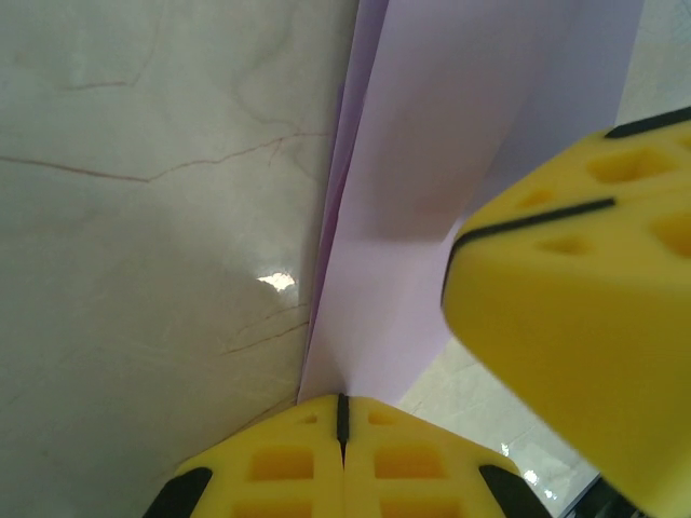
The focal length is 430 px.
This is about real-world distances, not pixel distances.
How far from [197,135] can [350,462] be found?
0.053 meters

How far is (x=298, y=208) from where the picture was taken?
0.073 metres

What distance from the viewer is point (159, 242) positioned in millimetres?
61

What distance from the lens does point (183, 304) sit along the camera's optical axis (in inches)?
2.58

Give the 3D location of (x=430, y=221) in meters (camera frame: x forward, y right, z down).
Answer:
(0.093, 0.020, -0.008)

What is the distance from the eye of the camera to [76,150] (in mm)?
51

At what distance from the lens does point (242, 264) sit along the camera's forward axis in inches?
2.74

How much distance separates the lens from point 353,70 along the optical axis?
0.232 feet

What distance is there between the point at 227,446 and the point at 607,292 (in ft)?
0.194

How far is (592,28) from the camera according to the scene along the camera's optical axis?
10.8 centimetres

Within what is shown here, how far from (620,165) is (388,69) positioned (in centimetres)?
4.1

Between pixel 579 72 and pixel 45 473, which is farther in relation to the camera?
pixel 579 72

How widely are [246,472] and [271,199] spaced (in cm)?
4.2

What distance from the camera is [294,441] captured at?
0.232ft

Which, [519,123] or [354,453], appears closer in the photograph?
[354,453]

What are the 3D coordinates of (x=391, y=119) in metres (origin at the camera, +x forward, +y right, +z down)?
(0.078, 0.010, -0.026)

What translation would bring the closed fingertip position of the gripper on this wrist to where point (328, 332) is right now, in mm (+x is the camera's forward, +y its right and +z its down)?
(-8, -3, -21)

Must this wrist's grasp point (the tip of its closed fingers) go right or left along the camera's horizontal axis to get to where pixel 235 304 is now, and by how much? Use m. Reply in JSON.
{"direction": "left", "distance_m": 0.018}

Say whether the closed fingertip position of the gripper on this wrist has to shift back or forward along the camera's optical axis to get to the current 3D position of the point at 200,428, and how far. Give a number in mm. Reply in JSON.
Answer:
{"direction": "back", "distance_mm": 18}

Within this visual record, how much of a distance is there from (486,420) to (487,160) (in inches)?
3.50

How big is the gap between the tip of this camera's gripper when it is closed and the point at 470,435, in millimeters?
65

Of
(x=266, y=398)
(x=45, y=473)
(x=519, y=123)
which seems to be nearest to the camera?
(x=45, y=473)

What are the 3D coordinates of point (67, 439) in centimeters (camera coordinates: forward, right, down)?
(6.1, -4.0, 2.6)

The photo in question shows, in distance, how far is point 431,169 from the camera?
0.088m

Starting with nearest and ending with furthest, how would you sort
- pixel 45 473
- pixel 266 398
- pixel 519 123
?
pixel 45 473
pixel 266 398
pixel 519 123

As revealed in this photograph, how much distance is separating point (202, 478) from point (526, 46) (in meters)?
0.106

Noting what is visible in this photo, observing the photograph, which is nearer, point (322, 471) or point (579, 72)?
point (322, 471)
